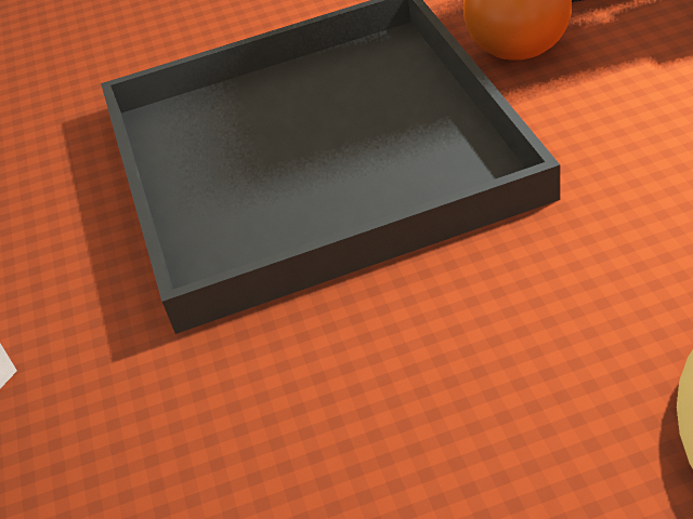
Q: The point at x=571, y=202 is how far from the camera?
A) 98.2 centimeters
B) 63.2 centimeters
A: B
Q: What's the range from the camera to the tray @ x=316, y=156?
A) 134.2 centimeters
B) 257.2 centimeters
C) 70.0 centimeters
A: C
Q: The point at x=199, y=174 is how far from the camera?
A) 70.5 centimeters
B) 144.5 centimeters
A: A
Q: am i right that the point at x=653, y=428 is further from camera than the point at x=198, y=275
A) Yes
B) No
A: B
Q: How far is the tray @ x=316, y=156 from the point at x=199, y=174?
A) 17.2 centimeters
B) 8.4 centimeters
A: B
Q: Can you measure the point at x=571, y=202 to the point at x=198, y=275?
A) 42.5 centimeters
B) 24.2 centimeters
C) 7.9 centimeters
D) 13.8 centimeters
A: B
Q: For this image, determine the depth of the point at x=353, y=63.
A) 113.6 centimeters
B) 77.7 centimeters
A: B
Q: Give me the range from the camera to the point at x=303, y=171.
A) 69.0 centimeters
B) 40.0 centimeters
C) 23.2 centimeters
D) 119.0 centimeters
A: A
